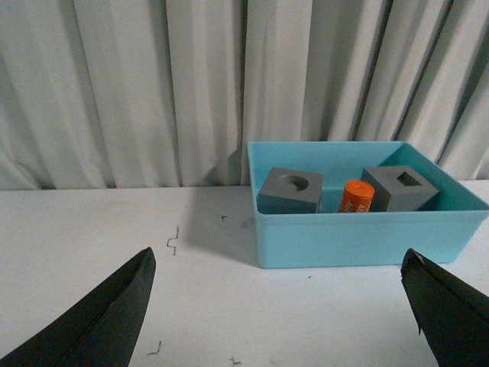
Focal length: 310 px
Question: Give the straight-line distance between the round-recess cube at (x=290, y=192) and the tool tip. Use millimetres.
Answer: 368mm.

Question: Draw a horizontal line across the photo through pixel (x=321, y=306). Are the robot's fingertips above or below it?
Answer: Above.

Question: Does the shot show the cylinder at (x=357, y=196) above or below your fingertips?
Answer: Above.

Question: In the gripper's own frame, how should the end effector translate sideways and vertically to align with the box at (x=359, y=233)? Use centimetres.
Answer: Right: 14.4cm, down: 18.4cm.

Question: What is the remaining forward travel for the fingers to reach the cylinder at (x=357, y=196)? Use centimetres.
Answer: 30.1cm.

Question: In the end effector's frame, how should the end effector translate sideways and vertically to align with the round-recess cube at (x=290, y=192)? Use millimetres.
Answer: Right: 62mm, down: 168mm.

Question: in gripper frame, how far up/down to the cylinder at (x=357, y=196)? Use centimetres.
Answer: Down: 16.3cm.

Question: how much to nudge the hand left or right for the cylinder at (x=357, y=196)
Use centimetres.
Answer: Right: 15.6cm.

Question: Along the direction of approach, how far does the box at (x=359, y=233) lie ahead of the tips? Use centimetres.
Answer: 24.1cm.

